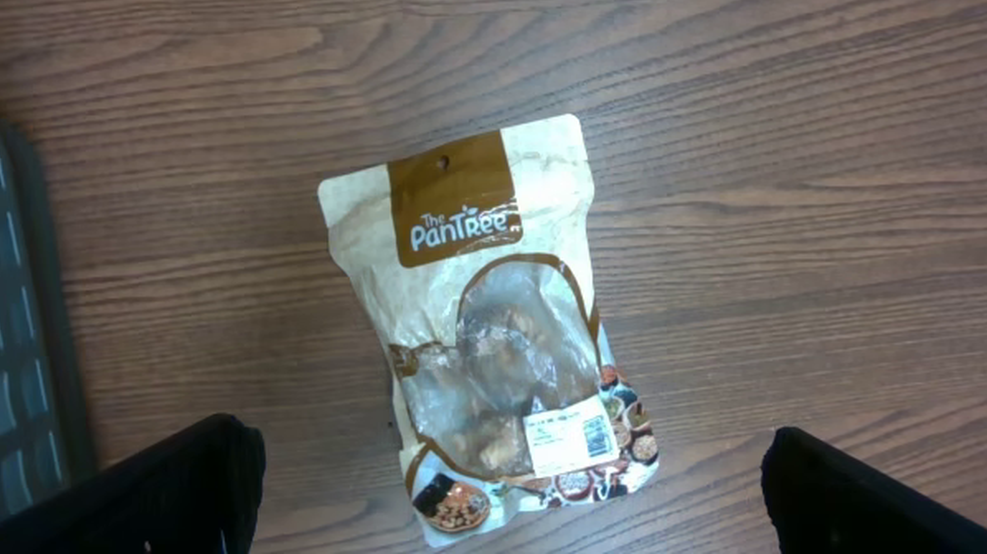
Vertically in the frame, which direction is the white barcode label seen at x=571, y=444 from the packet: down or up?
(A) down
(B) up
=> A
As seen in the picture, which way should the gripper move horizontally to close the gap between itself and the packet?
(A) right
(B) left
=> B
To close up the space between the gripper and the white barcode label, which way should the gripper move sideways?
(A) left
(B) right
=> B
